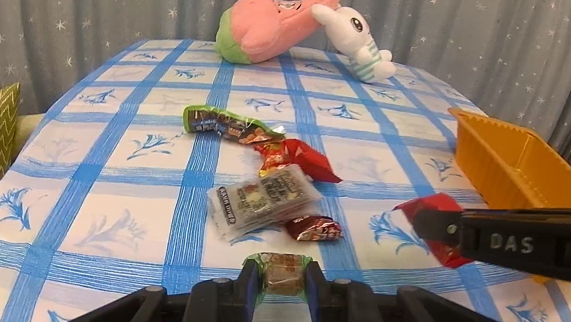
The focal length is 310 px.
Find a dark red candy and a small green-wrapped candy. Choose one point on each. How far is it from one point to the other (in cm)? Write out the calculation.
Dark red candy: at (317, 229), depth: about 22.3 cm
Small green-wrapped candy: at (282, 270), depth: about 14.2 cm
Difference across the image: about 2.7 cm
Depth difference = 22.3 - 14.2 = 8.1 cm
Distance = sqrt(difference across the image^2 + depth difference^2) = sqrt(2.7^2 + 8.1^2) = 8.5 cm
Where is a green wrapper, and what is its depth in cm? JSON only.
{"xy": [218, 125], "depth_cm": 31.4}
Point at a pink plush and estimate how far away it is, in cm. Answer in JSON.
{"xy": [271, 30], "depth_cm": 46.2}
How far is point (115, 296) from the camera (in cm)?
17.1
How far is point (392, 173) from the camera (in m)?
0.327
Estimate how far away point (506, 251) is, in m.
0.107
